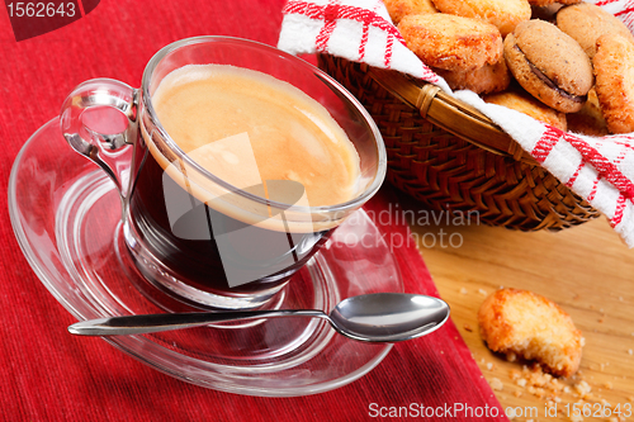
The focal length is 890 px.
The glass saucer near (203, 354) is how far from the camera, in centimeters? About 29.8 centimeters
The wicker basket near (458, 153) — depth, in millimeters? About 370 millimeters
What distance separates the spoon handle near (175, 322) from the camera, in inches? About 11.4 inches
